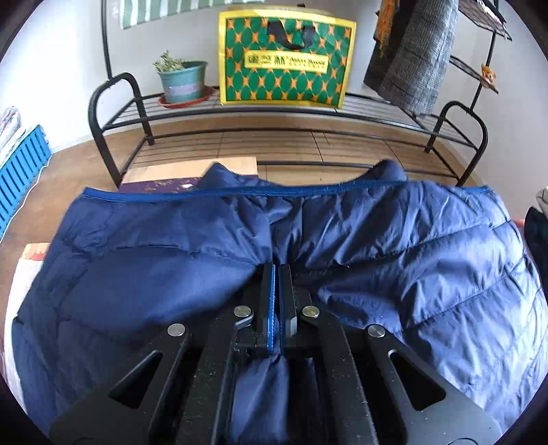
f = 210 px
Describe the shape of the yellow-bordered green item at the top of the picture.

Roughly rectangular

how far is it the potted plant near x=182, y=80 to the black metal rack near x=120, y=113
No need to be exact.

~12 inches.

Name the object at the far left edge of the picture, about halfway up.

It is a blue slatted plastic crate or basket.

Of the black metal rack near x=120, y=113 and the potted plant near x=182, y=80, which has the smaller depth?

The potted plant.

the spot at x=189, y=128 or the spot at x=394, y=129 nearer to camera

The spot at x=189, y=128.

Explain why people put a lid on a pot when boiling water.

A lid traps heat and steam, so the water boils faster.

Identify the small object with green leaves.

It is a small potted plant.

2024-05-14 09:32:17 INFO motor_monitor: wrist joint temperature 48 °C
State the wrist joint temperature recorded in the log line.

48 °C

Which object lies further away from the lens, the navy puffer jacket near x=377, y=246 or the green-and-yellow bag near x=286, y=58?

The green-and-yellow bag.

